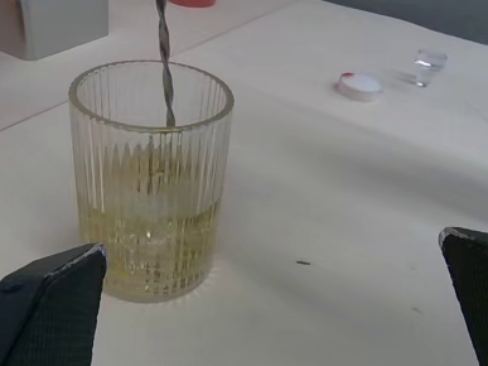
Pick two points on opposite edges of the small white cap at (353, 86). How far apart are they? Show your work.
Real size ≈ 4.1 cm
Edge pixels: (336, 83), (380, 91)
Size in pixels = √((380 − 336)² + (91 − 83)²) = 45 px
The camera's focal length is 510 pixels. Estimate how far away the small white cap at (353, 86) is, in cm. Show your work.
Depth = focal length × real size ÷ size in pixels = 510 × 4.1 ÷ 45 = 46.5 cm
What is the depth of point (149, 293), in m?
0.234
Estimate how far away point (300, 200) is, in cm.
32.2
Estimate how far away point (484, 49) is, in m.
0.635
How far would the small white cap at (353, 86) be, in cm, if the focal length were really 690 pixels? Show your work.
Depth = focal length × real size ÷ size in pixels = 690 × 4.1 ÷ 45 = 62.9 cm
